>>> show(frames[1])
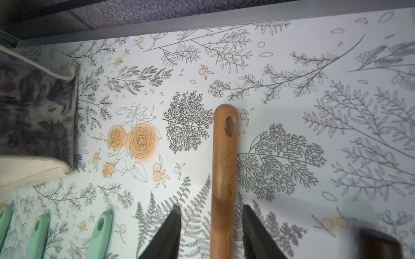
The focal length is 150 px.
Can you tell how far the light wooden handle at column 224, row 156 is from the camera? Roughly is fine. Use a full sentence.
The light wooden handle at column 224, row 156 lies at roughly 0.11 m from the camera.
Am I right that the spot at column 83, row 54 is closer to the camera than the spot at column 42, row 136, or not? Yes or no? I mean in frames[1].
no
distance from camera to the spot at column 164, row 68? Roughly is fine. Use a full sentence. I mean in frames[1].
Relative to the camera, the spot at column 164, row 68 sits at a depth of 0.17 m.
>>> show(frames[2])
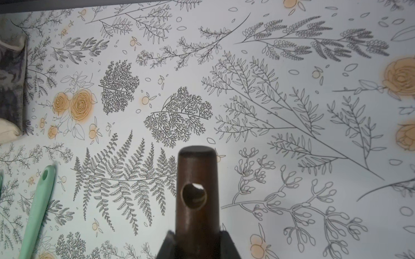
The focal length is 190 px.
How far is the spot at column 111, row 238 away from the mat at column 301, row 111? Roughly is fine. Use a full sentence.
distance from the spot at column 111, row 238 to the mat at column 301, row 111 is roughly 0.22 m
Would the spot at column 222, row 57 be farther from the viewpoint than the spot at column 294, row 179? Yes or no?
yes
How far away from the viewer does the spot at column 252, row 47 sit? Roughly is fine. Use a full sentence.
The camera is separated from the spot at column 252, row 47 by 0.18 m.
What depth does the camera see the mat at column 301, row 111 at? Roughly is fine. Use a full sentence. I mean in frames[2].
The camera is separated from the mat at column 301, row 111 by 0.16 m.
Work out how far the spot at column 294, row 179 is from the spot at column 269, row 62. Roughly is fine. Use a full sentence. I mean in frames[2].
The direct distance between the spot at column 294, row 179 and the spot at column 269, row 62 works out to 0.10 m.
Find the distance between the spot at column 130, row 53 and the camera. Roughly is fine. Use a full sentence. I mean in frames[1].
The spot at column 130, row 53 is at a depth of 0.20 m.
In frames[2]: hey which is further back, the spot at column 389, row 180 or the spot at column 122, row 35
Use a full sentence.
Comparing the spot at column 122, row 35 and the spot at column 389, row 180, the more distant object is the spot at column 122, row 35.
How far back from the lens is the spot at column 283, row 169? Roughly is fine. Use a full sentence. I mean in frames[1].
Relative to the camera, the spot at column 283, row 169 sits at a depth of 0.12 m.
